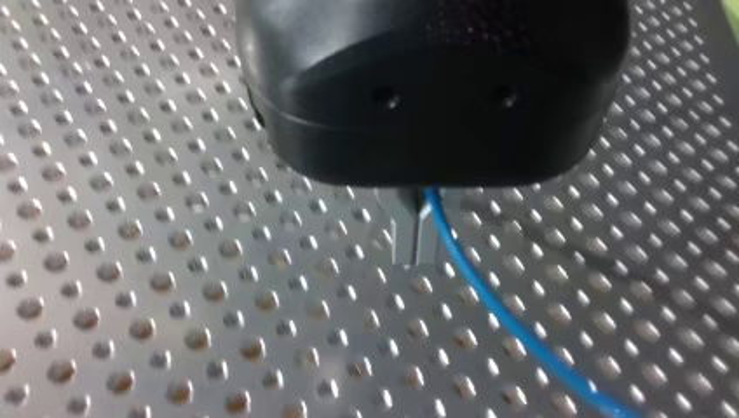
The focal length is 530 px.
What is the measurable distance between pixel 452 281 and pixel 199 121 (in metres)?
0.139

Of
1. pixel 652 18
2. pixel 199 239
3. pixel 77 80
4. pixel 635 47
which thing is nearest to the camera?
pixel 199 239

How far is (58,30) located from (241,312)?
0.183 meters

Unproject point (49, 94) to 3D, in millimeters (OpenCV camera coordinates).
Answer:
(-151, -60, 246)

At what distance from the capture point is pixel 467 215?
24.6 cm

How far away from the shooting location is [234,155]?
9.65 inches

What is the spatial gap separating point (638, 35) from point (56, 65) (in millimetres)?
343

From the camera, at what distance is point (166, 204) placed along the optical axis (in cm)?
22.3

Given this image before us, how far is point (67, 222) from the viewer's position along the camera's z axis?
0.695 ft

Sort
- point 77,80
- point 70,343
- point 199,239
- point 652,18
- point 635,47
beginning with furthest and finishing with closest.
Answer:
1. point 652,18
2. point 635,47
3. point 77,80
4. point 199,239
5. point 70,343

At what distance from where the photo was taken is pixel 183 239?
0.217 meters

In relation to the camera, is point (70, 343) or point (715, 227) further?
point (715, 227)

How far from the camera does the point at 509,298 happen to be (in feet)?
0.741

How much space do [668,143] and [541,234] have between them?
0.110 meters

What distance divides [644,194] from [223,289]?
21.0 cm

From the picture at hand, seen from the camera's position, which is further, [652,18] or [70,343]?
[652,18]

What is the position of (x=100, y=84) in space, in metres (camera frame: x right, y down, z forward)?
(-0.131, -0.067, 0.253)

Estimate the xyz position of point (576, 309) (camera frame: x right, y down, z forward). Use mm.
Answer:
(86, 36, 228)

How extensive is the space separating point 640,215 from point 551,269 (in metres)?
0.063

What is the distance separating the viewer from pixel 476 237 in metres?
0.240

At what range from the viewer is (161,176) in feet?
0.756

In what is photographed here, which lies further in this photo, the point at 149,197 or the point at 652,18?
the point at 652,18

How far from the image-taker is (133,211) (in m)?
0.219
